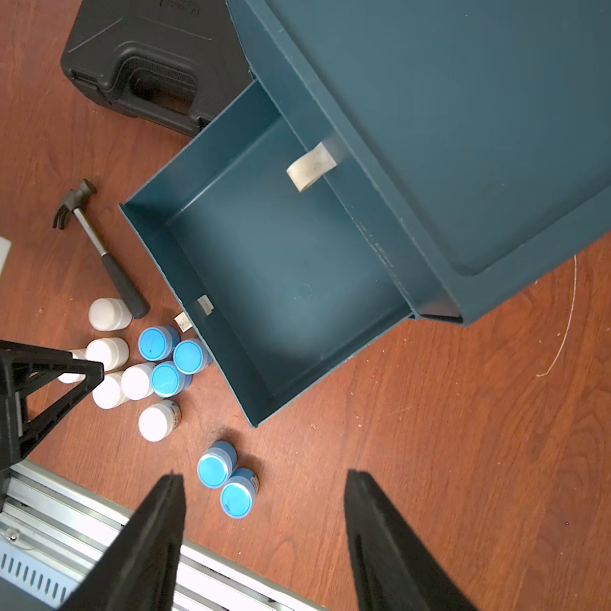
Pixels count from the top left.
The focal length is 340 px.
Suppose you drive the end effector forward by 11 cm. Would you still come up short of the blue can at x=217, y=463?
yes

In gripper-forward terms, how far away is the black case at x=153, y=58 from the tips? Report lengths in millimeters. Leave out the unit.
331

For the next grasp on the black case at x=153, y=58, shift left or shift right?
left

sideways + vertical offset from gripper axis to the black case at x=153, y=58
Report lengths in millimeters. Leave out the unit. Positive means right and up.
-117, 137

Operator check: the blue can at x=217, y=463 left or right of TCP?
left

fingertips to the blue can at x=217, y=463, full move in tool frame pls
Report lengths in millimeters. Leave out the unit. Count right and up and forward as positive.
-55, -201, 177

